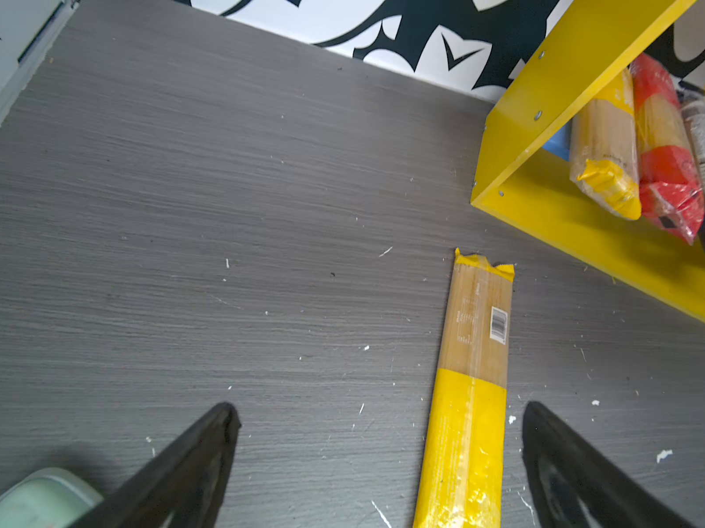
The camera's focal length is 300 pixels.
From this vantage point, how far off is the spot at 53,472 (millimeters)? About 238 mm.
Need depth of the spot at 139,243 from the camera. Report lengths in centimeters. About 32.5 cm.
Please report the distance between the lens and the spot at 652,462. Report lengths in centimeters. About 36.1 cm.
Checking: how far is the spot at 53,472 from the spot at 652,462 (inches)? About 24.6 in.
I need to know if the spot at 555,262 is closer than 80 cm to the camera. Yes.
